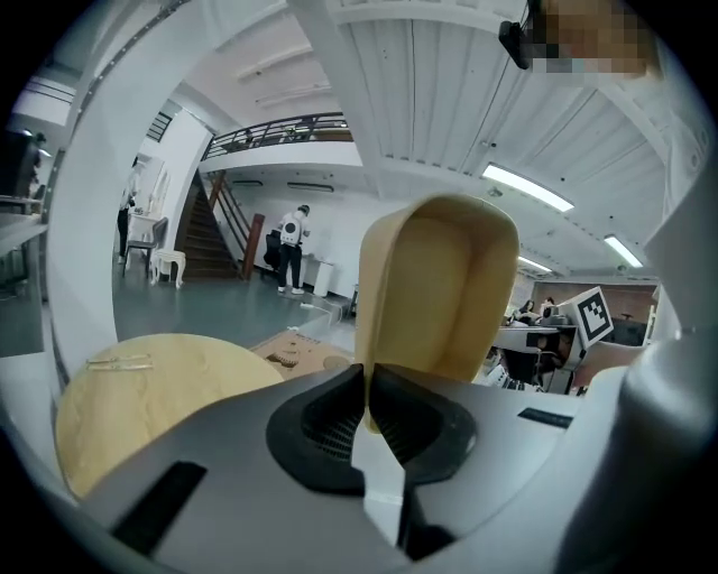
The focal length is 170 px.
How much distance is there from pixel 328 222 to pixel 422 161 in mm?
2525

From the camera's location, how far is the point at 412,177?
2.782 m

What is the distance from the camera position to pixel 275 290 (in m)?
2.923

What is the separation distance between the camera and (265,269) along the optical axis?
4.257 meters

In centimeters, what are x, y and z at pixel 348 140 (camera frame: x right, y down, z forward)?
(-22.7, -269.5, 262.2)

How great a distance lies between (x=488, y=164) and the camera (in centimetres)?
129.4

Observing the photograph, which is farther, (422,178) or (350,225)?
(350,225)

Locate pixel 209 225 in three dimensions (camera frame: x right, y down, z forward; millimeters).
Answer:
(-3211, -1219, 2773)

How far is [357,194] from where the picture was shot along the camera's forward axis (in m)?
3.845

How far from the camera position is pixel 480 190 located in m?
2.110

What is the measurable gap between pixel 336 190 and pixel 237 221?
244.1 centimetres

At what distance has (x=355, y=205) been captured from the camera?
3864 millimetres

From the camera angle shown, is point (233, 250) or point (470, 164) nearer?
point (470, 164)

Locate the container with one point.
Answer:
(439, 285)

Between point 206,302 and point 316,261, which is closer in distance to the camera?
point 206,302

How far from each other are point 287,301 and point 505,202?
159.12 inches

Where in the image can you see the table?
(156, 386)

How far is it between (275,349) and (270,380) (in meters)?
0.868

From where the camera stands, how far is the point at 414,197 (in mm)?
3537
